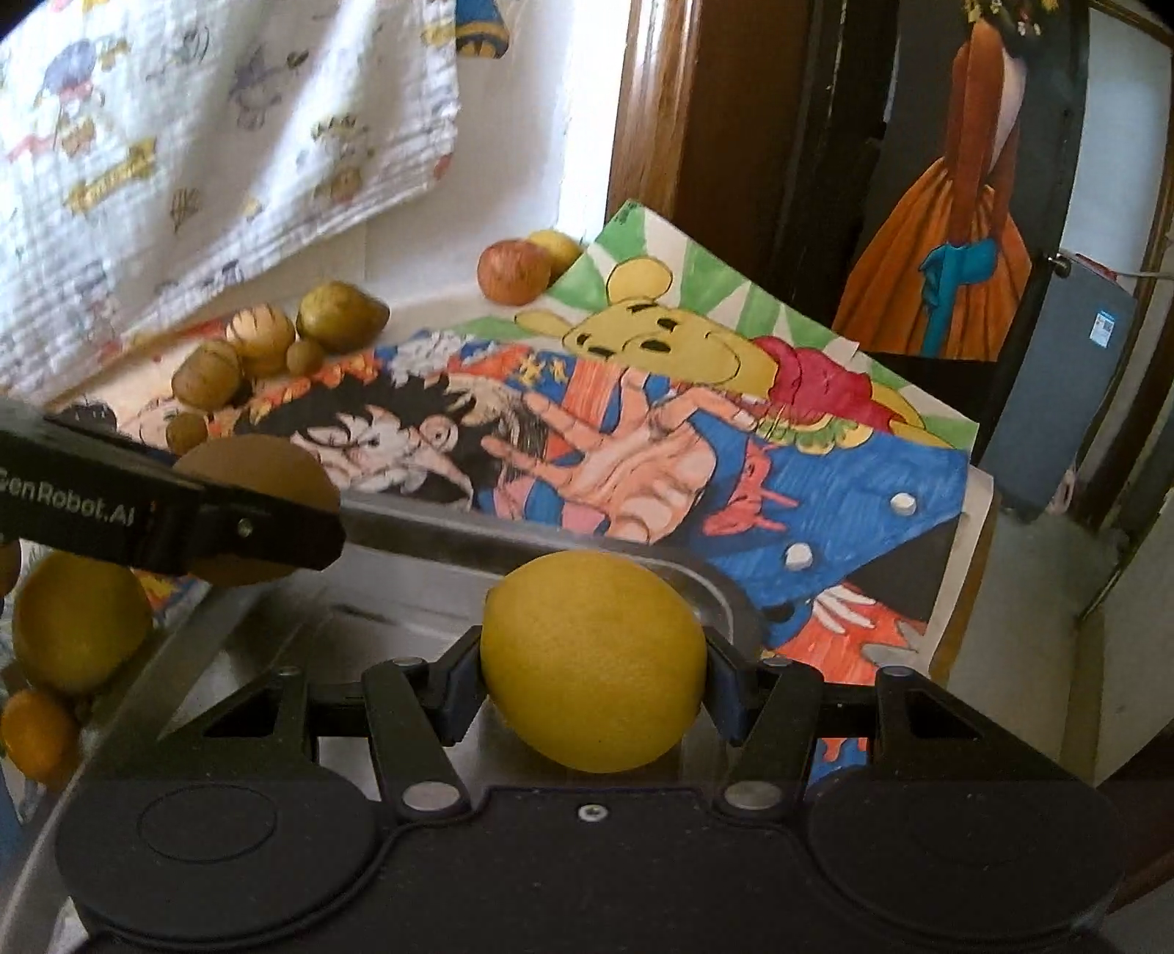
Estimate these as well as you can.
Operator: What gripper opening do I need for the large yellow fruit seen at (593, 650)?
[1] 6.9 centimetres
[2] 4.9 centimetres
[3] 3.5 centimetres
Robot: [2]
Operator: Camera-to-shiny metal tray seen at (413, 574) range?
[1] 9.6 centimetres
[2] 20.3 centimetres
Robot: [2]
